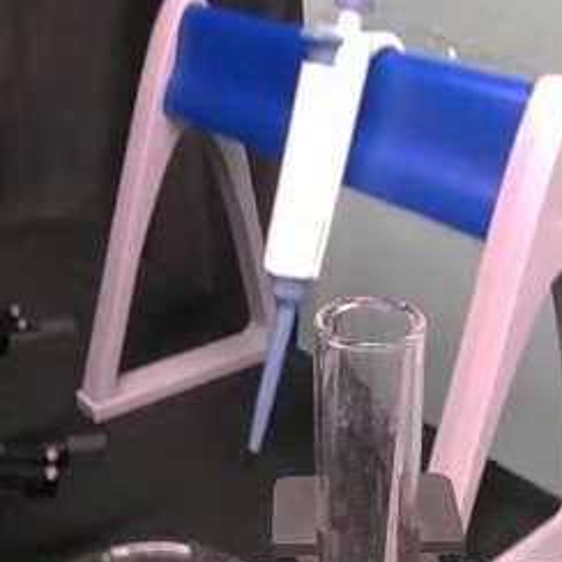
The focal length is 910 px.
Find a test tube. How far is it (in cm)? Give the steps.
Pixel: (358, 365)
Edges: (319, 494), (415, 494)
Size in the image = 415 - 319 = 96 px
Real size: about 1.5 cm
Depth = focal length * real size / size in the image = 910 * 1.5 / 96 = 14.2 cm
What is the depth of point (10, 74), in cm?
86.6
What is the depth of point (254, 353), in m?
0.697
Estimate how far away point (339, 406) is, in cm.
13.9
